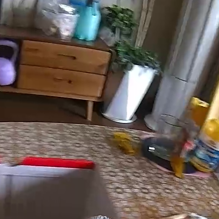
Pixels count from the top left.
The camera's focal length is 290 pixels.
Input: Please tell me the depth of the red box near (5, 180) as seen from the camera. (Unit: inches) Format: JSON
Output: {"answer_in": 12}
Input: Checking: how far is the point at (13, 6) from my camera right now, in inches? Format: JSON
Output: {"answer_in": 69}
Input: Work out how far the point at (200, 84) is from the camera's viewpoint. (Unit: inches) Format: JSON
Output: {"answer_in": 69}
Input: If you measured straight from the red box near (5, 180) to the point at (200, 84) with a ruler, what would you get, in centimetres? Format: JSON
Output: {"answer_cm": 162}
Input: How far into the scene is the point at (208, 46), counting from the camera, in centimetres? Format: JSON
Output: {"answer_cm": 165}
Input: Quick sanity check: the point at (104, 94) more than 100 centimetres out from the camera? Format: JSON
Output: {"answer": true}
